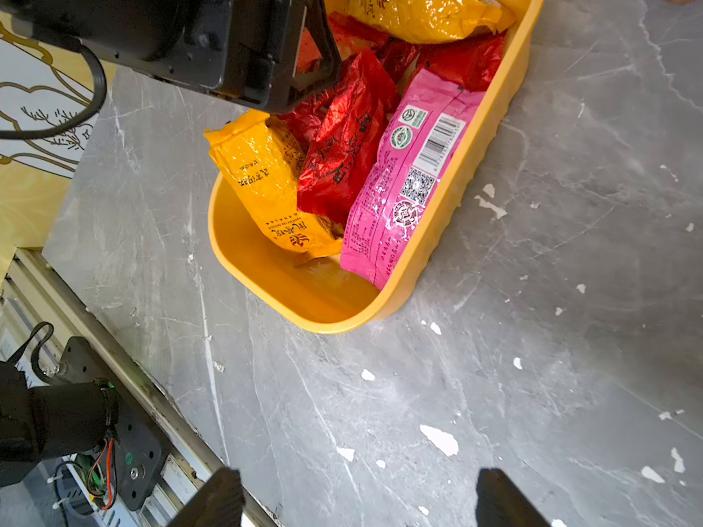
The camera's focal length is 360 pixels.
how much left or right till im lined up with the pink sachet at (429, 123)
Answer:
46 millimeters to the right
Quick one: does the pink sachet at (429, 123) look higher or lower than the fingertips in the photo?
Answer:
higher
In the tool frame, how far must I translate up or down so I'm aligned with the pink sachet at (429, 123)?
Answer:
70 millimeters up
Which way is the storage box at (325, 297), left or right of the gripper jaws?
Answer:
left
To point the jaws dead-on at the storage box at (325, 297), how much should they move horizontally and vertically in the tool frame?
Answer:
20 millimeters to the left, then 47 millimeters down
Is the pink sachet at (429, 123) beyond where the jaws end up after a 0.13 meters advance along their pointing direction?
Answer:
yes
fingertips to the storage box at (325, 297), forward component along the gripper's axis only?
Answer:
179 millimeters
